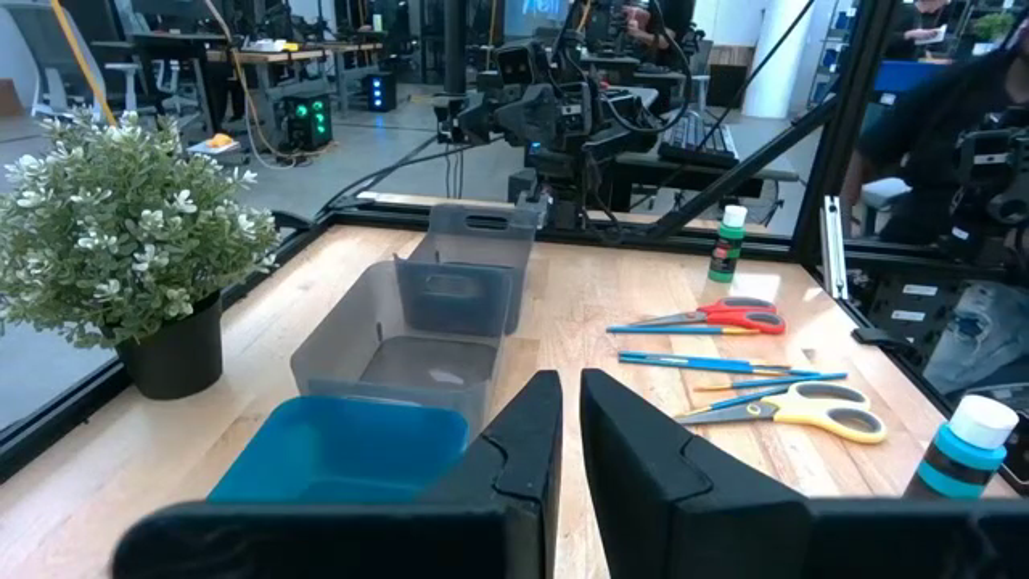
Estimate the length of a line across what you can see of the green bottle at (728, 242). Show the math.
True size ≈ 10.0 cm
Opposite edges: (719, 280), (738, 206)
Size in the image = sqrt((738 - 719)^2 + (280 - 206)^2) = 76 px
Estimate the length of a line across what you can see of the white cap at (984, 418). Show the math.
True size ≈ 2.9 cm
Opposite edges: (970, 443), (995, 401)
Size in the image = sqrt((995 - 970)^2 + (443 - 401)^2) = 49 px
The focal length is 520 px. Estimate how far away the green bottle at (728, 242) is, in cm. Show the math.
Depth = focal length * true size / size in the image = 520 * 10.0 / 76 = 68.4 cm
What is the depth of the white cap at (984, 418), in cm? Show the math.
Depth = focal length * true size / size in the image = 520 * 2.9 / 49 = 30.8 cm
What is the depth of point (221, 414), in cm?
42.1
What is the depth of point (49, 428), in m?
0.380
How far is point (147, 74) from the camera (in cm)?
349.9
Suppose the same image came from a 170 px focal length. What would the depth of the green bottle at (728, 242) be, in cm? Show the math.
Depth = focal length * true size / size in the image = 170 * 10.0 / 76 = 22.4 cm
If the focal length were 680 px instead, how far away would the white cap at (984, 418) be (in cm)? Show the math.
Depth = focal length * true size / size in the image = 680 * 2.9 / 49 = 40.2 cm
